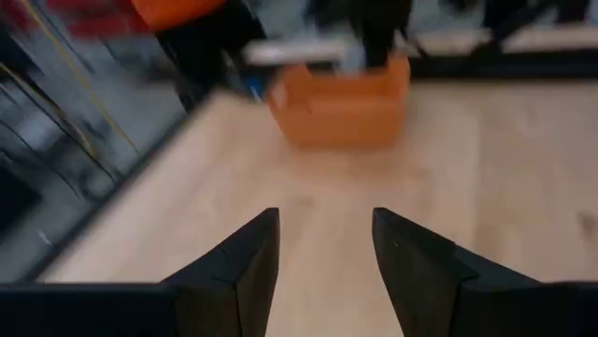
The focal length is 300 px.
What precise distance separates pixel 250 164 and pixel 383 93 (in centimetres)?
25.2

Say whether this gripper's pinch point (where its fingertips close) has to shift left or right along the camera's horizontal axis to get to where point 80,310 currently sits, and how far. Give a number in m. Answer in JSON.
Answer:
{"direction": "left", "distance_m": 0.035}

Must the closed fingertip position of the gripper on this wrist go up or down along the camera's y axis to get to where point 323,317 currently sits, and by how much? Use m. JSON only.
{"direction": "down", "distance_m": 0.130}

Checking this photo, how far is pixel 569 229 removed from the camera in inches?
12.31

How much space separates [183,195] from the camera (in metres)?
0.484

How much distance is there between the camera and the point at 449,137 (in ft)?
1.447

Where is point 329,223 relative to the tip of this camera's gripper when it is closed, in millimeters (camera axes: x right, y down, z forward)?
(25, 46, 276)

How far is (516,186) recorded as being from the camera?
36.1cm

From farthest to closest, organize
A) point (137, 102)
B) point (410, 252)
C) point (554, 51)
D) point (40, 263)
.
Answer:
point (137, 102) → point (554, 51) → point (40, 263) → point (410, 252)

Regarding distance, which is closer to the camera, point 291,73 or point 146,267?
point 146,267

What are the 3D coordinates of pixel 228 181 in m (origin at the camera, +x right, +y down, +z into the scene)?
(-0.117, 0.015, 0.483)

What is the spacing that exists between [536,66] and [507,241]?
33.1 cm

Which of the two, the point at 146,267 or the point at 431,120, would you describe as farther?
the point at 431,120

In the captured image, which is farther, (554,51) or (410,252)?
(554,51)

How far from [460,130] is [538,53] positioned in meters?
0.218

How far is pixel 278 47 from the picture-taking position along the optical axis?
752 mm

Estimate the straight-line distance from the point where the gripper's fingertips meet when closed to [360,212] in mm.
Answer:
287

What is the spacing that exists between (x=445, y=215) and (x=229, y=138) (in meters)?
0.387

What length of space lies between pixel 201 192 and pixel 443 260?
454mm

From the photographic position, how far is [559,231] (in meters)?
0.314

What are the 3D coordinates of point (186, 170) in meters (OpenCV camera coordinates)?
(-0.201, -0.002, 0.527)

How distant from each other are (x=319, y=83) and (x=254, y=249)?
0.492 meters

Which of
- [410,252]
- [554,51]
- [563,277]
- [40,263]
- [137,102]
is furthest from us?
[137,102]

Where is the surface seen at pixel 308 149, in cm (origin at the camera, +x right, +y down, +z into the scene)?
(1.2, -3.7, 49.2)

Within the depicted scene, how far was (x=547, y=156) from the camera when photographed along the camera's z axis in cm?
38.0

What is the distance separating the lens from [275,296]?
0.336 meters

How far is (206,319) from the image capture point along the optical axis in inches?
1.81
